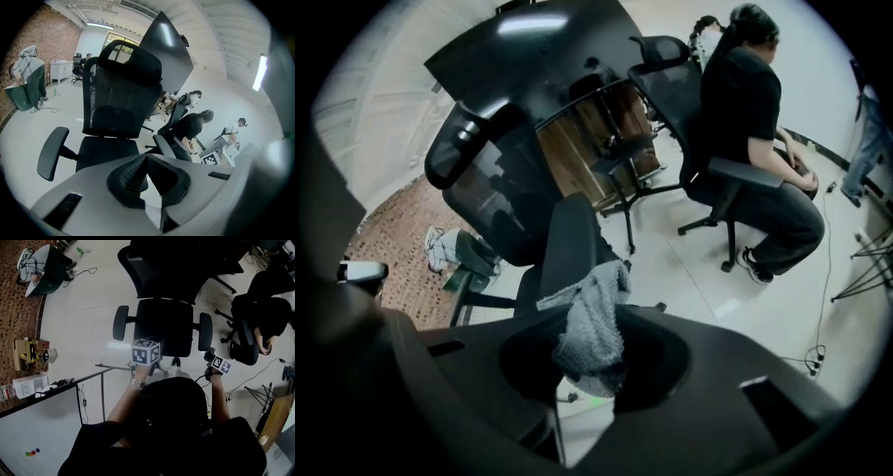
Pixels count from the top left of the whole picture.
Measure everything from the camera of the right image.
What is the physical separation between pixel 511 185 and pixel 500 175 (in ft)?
0.17

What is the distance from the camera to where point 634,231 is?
115.4 cm

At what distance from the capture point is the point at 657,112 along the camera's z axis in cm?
43.0

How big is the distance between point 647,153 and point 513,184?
115.6 cm

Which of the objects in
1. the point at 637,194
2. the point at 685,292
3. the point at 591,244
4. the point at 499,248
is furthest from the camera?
the point at 637,194

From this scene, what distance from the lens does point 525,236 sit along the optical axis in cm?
54.1

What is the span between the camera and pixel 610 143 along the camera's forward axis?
752mm

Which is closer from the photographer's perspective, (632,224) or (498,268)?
(632,224)

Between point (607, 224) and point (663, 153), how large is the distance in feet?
4.64

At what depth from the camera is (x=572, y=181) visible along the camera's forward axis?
122.2cm

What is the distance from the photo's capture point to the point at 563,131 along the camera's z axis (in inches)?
36.51

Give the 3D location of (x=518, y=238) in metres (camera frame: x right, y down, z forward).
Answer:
(-0.330, 0.009, 0.540)

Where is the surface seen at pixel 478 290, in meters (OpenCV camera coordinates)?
(-2.160, 0.976, 2.027)

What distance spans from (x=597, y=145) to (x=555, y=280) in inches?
38.85

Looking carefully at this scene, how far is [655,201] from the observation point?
1.25 meters

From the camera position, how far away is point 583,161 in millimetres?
1109

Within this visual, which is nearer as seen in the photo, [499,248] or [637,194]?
[499,248]
